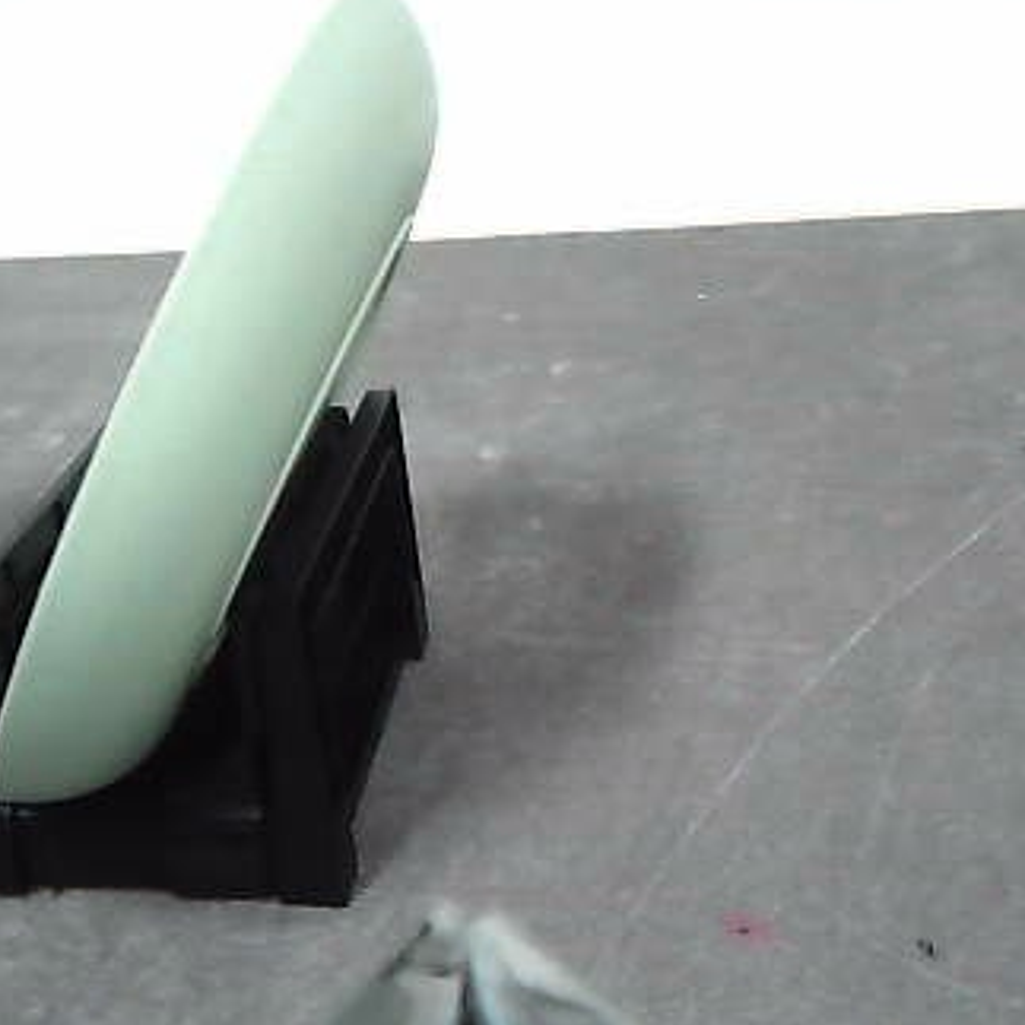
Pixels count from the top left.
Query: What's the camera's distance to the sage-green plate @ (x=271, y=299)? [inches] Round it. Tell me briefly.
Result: Close to 9in.
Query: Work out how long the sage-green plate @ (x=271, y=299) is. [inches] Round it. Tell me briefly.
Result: It's about 7in long.
